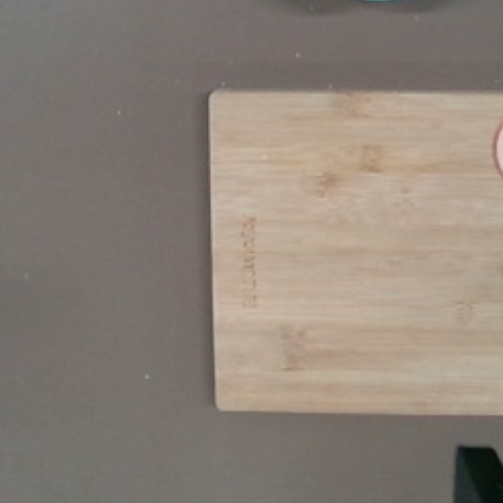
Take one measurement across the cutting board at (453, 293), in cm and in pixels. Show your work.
Real span ~ 23.9 cm
Endpoints: (452, 414), (455, 93)
Apparent span = sqrt((455 - 452)**2 + (414 - 93)**2) = 321 px
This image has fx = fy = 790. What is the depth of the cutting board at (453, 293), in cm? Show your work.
Distance from the camera = focal length * real span / apparent span = 790 * 23.9 / 321 = 58.8 cm
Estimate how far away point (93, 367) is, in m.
0.60
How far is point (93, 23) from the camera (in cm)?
54.1
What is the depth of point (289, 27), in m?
0.54
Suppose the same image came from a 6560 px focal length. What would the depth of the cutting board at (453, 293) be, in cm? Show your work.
Distance from the camera = focal length * real span / apparent span = 6560 * 23.9 / 321 = 488.4 cm
